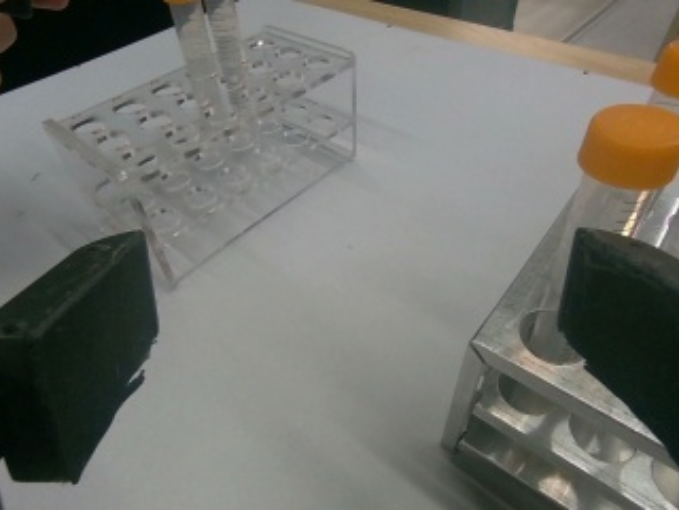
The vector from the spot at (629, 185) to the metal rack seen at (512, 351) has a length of 5 centimeters.
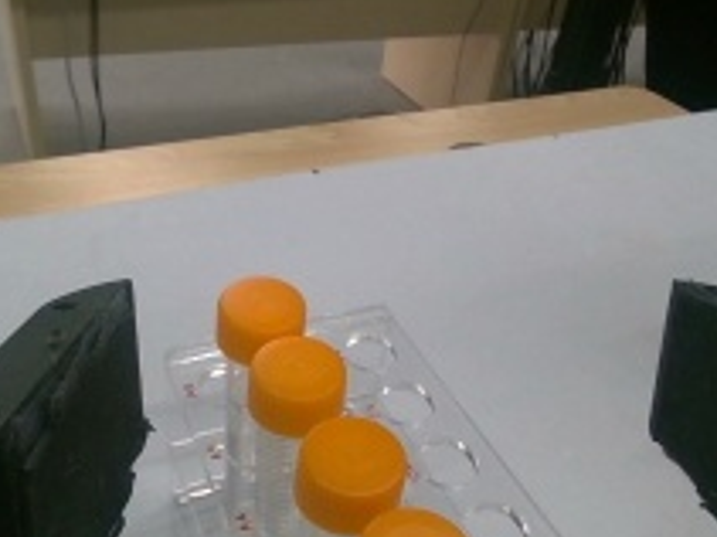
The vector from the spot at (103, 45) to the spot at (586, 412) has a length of 143 centimeters.
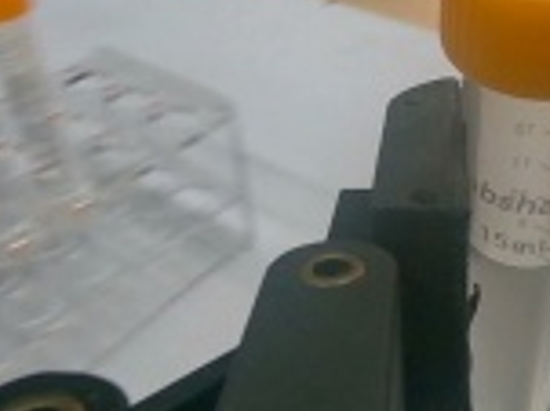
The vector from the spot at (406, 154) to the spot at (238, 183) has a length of 25 centimeters.
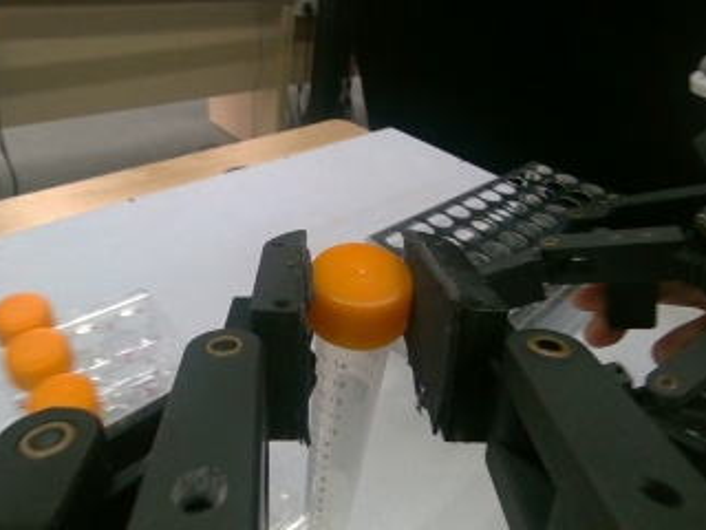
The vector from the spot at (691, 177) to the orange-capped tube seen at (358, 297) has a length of 107 centimeters.
